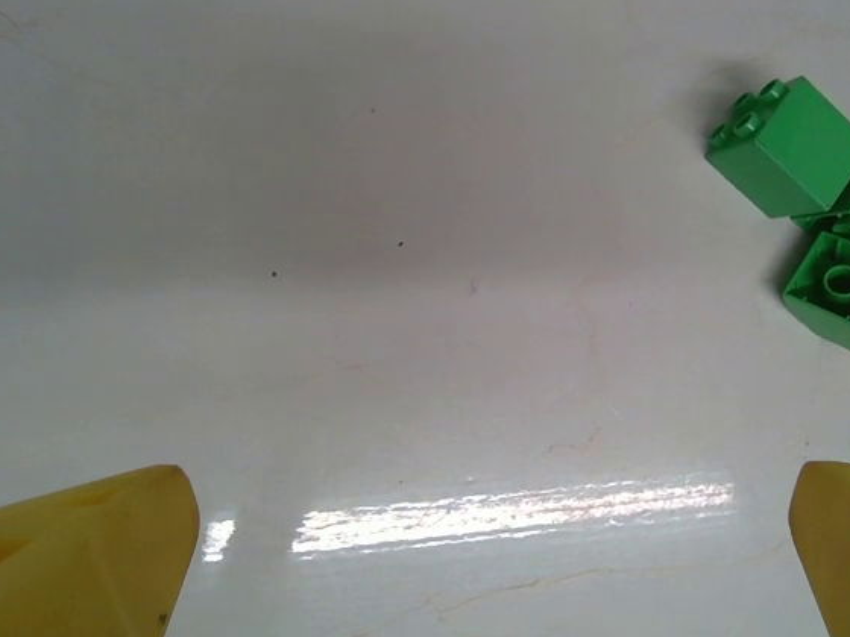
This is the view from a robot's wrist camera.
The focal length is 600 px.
gripper aperture needed for the green lego seen at (787, 146)?
About 51 mm
How far from the camera would you say the green lego seen at (787, 146) is?
About 208 mm
